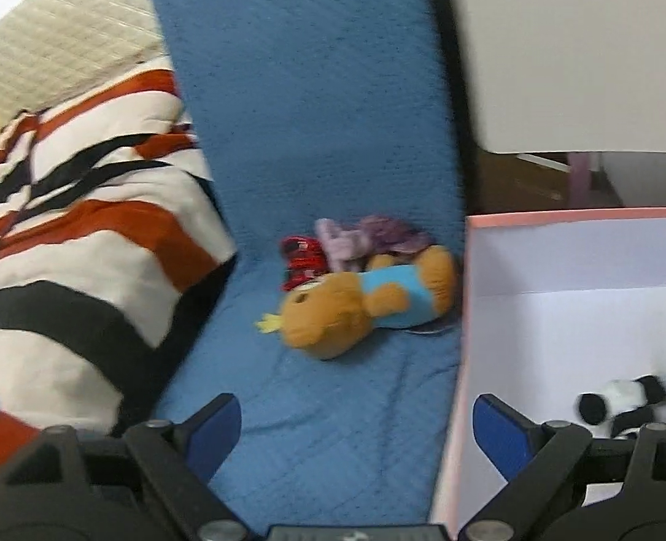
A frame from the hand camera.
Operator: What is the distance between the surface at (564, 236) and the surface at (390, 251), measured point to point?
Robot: roughly 21.5 centimetres
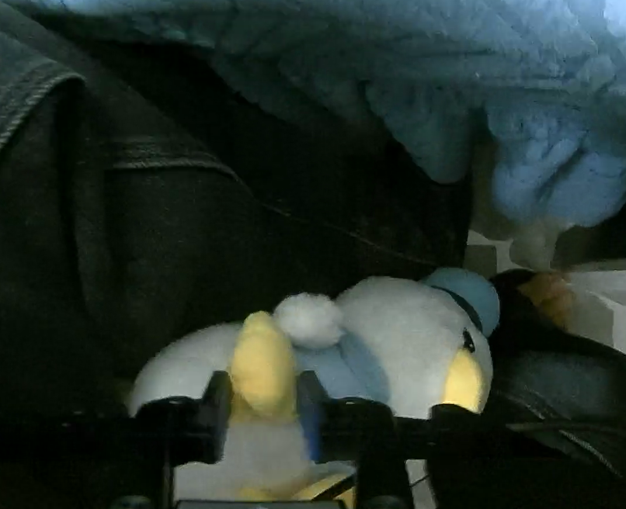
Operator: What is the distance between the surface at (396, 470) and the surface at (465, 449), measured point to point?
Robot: roughly 2.1 centimetres
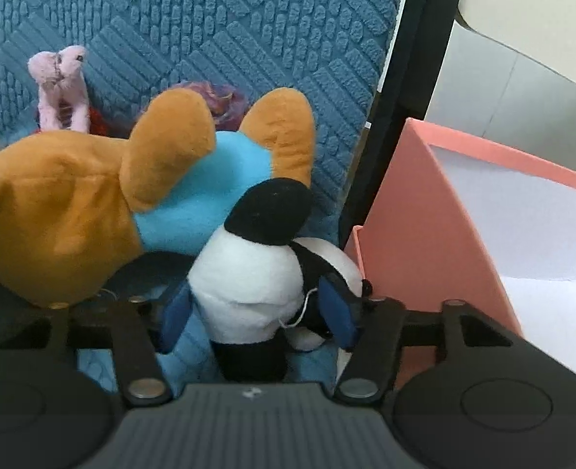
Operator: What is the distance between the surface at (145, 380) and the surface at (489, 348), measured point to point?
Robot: roughly 9.0 centimetres
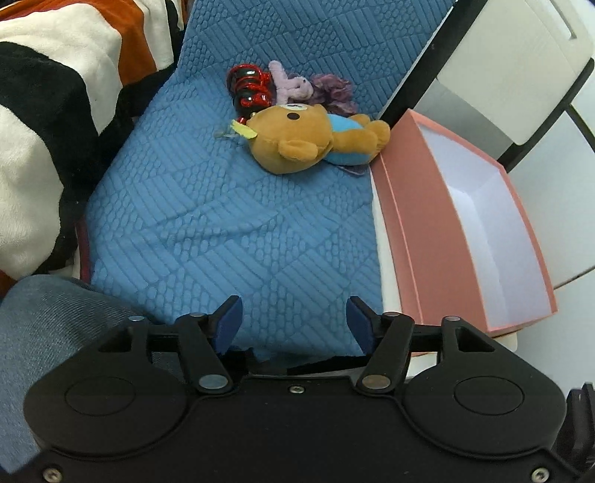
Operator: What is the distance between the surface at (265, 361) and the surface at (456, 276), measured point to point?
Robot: roughly 21.7 centimetres
